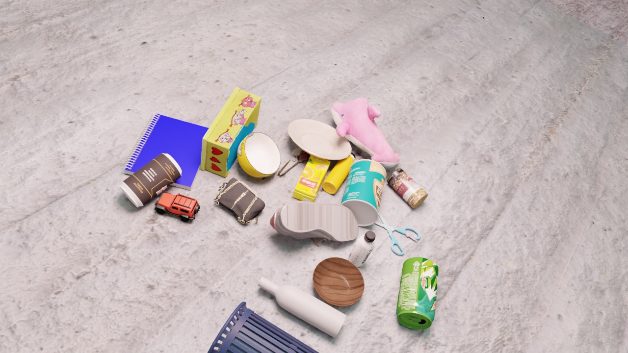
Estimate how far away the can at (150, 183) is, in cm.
104.6
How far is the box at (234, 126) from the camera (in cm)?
117.8
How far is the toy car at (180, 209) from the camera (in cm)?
104.5
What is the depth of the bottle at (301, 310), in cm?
95.5
